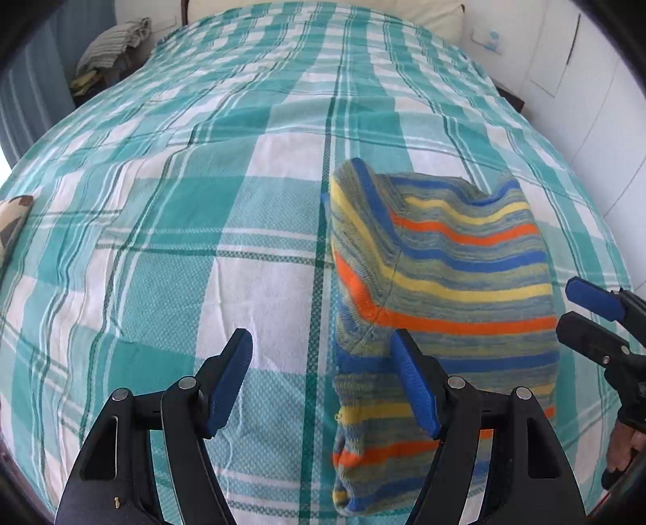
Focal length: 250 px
Depth estimate for the bed at pixel (242, 170), please. Use centimetres.
Answer:
around 22.2cm
Depth estimate for the spot at (328, 471), please. Use centimetres.
Answer:
around 10.7cm
Depth estimate for the striped knit garment at pixel (436, 283), please. Use centimetres.
Answer:
around 15.7cm
